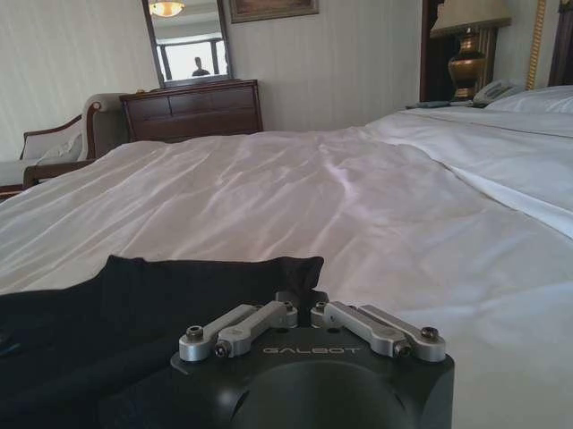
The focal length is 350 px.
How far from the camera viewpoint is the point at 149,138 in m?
3.038

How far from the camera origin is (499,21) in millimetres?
1967

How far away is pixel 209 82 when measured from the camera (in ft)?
10.172

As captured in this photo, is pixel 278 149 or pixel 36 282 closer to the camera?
pixel 36 282

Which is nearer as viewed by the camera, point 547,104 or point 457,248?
point 457,248

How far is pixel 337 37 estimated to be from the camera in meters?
3.262

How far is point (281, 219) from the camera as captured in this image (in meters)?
0.585

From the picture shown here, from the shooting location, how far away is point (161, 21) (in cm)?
313.1

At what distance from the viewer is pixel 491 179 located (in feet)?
1.975

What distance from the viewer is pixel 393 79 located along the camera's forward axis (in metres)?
3.395

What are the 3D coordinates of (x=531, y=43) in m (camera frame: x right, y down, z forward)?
(1.371, -0.965, 1.920)

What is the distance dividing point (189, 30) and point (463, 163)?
124.98 inches

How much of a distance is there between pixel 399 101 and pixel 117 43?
8.968ft

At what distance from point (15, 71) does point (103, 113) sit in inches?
49.09

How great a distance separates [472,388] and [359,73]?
11.557 ft

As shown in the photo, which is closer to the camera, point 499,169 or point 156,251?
point 156,251

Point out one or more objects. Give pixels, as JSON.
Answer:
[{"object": "black fabric", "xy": [162, 313]}]

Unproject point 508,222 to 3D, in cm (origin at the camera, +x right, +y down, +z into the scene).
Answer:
(30.5, 0.7, 47.1)
